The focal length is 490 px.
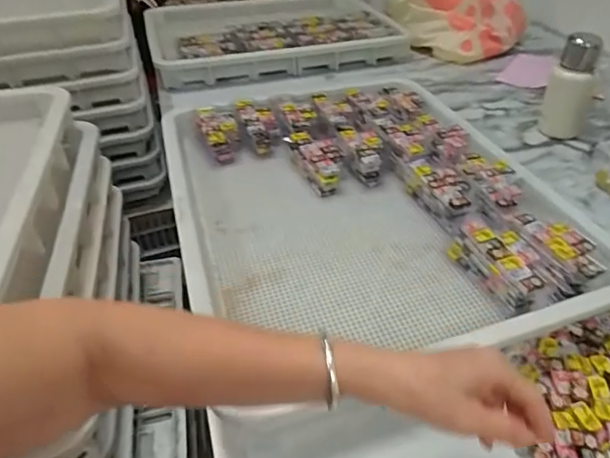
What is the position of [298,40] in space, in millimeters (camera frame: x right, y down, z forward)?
(-13, -446, 1131)

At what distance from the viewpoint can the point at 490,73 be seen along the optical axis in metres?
1.111

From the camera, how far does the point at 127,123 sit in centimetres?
100.5

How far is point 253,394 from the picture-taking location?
35.9 cm

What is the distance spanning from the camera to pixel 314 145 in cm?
74.4

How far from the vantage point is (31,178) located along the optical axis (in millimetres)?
541

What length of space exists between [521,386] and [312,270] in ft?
1.026

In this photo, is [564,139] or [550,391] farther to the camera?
[564,139]

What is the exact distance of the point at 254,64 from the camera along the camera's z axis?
1.085 m

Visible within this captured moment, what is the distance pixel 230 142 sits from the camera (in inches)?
30.46

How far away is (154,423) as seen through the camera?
28.80 inches

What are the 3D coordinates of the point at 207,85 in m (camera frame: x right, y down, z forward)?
(-0.214, -0.319, 1.080)

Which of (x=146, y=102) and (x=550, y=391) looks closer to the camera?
(x=550, y=391)

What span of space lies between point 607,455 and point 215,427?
0.340 metres

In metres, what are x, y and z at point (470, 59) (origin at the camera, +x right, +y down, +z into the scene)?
(0.431, -0.440, 1.214)

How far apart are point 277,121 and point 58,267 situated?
0.423 m

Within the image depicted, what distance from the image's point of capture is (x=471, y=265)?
569mm

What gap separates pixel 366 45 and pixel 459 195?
0.661m

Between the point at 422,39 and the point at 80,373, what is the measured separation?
1.177 meters

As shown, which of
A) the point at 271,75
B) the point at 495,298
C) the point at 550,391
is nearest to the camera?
the point at 550,391

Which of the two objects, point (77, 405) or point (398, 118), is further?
point (398, 118)

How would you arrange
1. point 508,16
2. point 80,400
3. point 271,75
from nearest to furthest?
1. point 80,400
2. point 271,75
3. point 508,16

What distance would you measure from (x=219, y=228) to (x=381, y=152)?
0.266 m
